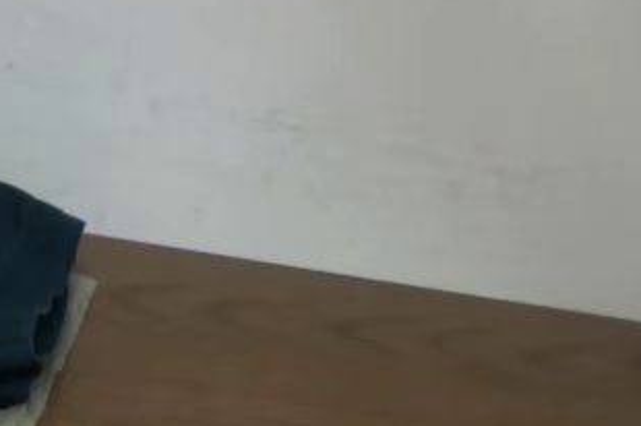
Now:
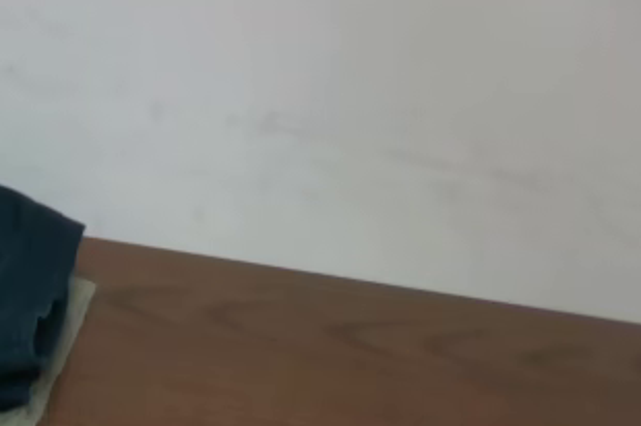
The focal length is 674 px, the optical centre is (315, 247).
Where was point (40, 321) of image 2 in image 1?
[40, 318]
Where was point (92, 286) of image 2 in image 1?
[92, 283]
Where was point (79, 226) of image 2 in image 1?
[80, 223]
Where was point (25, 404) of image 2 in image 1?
[25, 401]
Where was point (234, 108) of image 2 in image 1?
[235, 105]
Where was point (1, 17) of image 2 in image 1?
[1, 13]
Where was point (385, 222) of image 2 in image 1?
[386, 219]
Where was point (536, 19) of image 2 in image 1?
[538, 16]
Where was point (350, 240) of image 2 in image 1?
[351, 238]
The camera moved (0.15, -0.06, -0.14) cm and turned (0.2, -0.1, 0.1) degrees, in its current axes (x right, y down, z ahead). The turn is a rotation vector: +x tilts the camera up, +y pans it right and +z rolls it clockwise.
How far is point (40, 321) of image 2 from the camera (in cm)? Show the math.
Same point in image 1: (40, 318)
Lens distortion: small
With the camera's turn undone = (40, 318) rotated by (-0.2, 0.1, -0.1) degrees = (41, 321)
Shift in x = 41 − 40 = 1 px, too small to triangulate
Estimated depth ≈ 42.5 cm
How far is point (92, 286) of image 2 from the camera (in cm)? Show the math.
Same point in image 1: (92, 283)
Lens distortion: small
With the camera's turn undone = (92, 283) rotated by (-0.2, 0.1, -0.1) degrees = (93, 286)
Shift in x = 93 − 92 = 1 px, too small to triangulate
Estimated depth ≈ 55.5 cm
